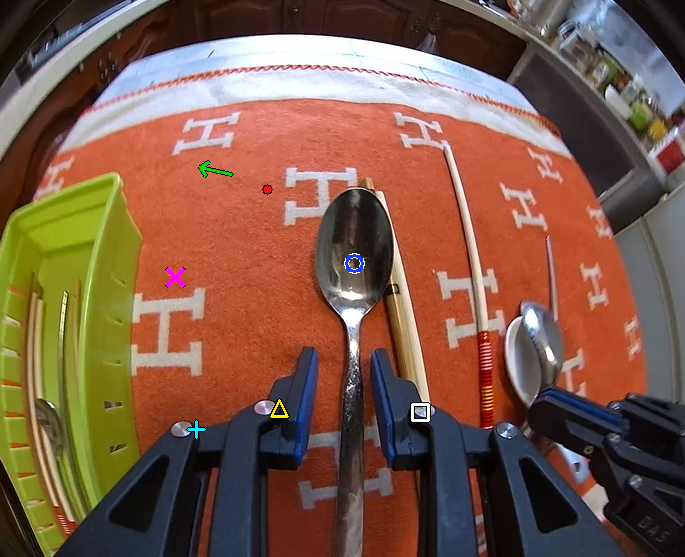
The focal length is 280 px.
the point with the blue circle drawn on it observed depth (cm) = 13.4
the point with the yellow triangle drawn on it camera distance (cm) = 7.9
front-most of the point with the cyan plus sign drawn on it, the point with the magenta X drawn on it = point with the cyan plus sign drawn on it
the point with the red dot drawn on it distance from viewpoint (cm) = 15.8
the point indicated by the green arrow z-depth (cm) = 15.8
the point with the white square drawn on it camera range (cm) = 7.5
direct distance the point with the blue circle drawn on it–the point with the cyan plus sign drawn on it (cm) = 9.9
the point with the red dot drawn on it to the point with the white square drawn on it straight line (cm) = 14.4
